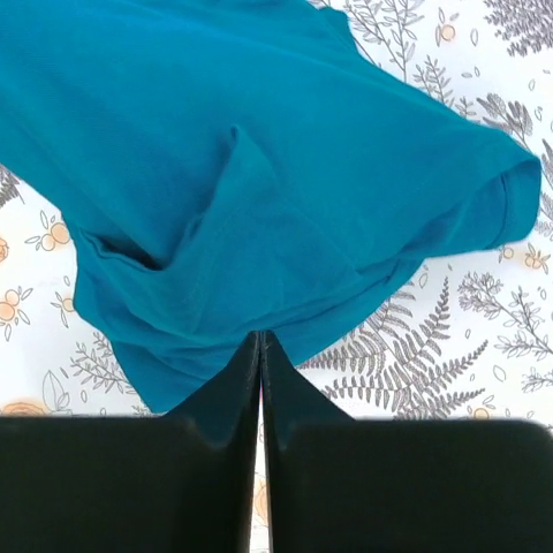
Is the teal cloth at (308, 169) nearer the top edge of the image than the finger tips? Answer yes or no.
yes
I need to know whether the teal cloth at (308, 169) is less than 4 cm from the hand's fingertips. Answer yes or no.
no
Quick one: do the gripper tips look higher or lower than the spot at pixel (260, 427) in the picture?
higher
